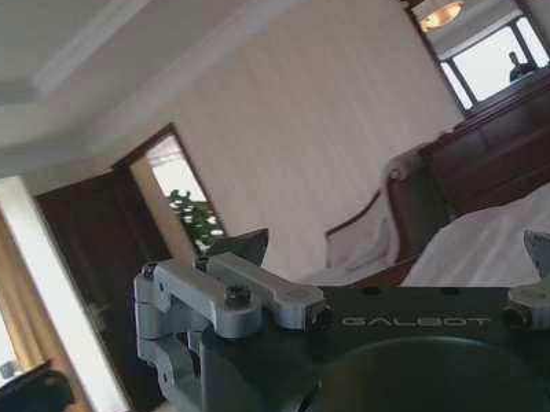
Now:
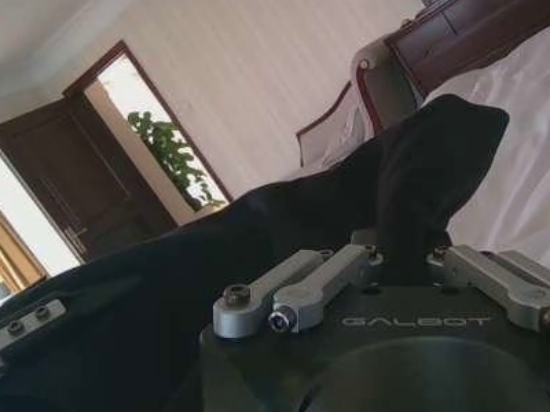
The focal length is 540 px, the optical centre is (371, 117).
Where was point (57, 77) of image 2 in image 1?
[108, 151]
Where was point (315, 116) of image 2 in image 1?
[344, 217]
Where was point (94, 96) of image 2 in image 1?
[139, 173]
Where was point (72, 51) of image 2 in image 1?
[125, 128]
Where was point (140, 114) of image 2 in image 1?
[182, 193]
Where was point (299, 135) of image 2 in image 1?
[327, 234]
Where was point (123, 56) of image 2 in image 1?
[170, 138]
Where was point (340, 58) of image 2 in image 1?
[374, 162]
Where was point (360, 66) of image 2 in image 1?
[391, 176]
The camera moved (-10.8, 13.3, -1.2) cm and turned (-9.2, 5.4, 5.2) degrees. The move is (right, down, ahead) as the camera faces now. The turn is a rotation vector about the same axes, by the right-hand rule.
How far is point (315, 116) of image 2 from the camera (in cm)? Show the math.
Same point in image 1: (344, 217)
Lens distortion: small
With the camera's turn undone = (344, 217) rotated by (9.2, -5.4, -5.2) degrees = (299, 134)
Parallax in y = 134 - 116 = 18 px
Pixels from centre = 134 - 117 = 17 px
Depth = (focal length × move down - pixels from centre × move ahead) / parallax = (540 × 13.3 - 17 × (-1.2)) / 18 = (7182 - (-20.4)) / 18 = 7202.4 / 18 = 400.1 cm
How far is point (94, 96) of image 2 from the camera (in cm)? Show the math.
Same point in image 1: (139, 173)
Lens distortion: small
With the camera's turn undone = (139, 173) rotated by (9.2, -5.4, -5.2) degrees = (80, 111)
Parallax in y = 111 - 96 = 15 px
Pixels from centre = 111 - 117 = -6 px
Depth = (focal length × move down - pixels from centre × move ahead) / parallax = (540 × 13.3 - (-6) × (-1.2)) / 15 = (7182 - 7.2) / 15 = 7174.8 / 15 = 478.3 cm
